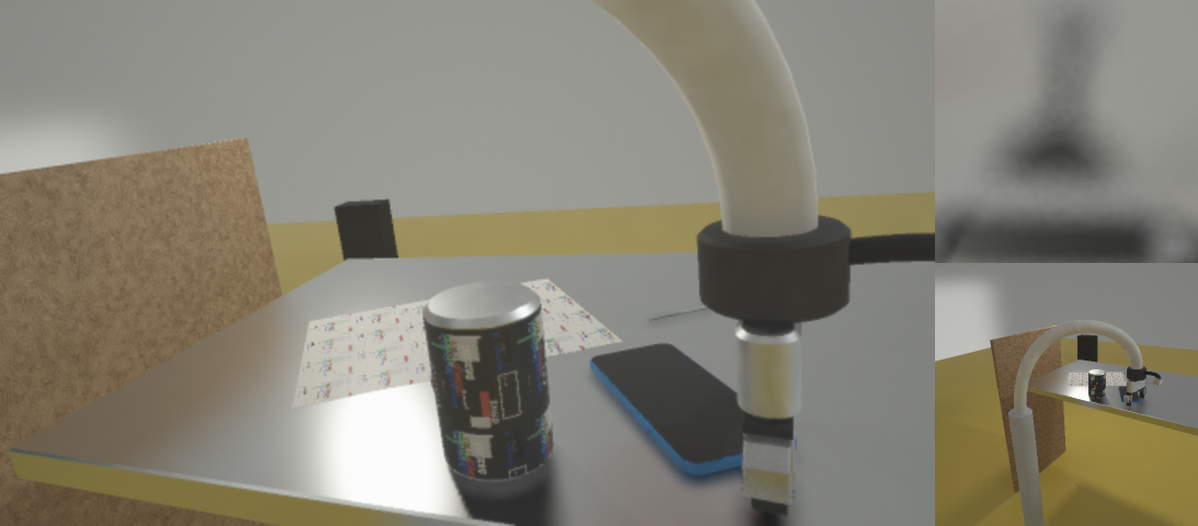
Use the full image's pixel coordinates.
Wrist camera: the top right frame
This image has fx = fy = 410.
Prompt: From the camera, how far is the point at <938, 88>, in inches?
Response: ~4.0in.

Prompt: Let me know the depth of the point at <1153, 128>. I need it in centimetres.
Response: ~10.4cm.

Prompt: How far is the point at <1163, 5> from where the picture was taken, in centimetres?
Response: ~9.7cm.

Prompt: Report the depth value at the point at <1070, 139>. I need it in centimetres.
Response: ~10.5cm.

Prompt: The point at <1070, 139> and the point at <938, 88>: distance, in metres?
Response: ~0.036m.

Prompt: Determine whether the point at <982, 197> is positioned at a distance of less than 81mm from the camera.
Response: No.

